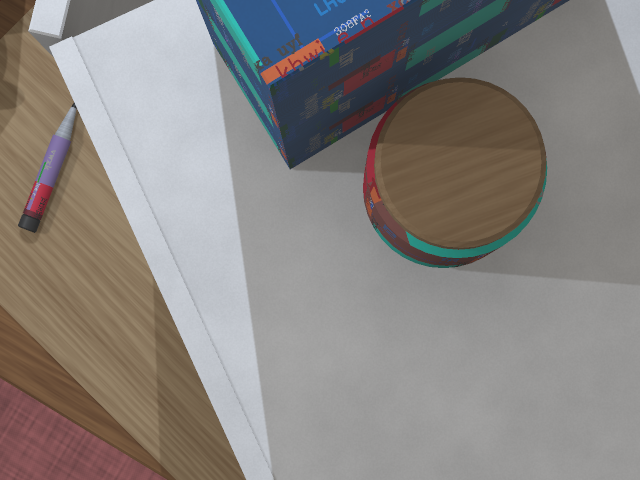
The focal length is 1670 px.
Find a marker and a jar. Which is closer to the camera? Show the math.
Marker: pixel (48, 174), depth ≈ 112.3 cm
Jar: pixel (453, 172), depth ≈ 58.3 cm
Depths: 58.3 < 112.3
Closer to the camera: jar
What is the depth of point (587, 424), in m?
0.678
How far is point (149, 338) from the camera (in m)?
1.128
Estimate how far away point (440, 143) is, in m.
0.583
